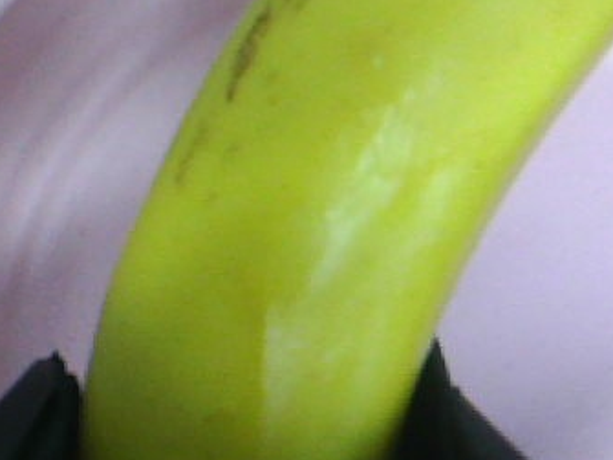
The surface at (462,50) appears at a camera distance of 9.6 centimetres.
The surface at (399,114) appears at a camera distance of 9.5 centimetres.
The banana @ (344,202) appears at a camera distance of 9.4 centimetres.
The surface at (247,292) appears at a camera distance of 9.4 centimetres.
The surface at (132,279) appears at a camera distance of 10.1 centimetres.
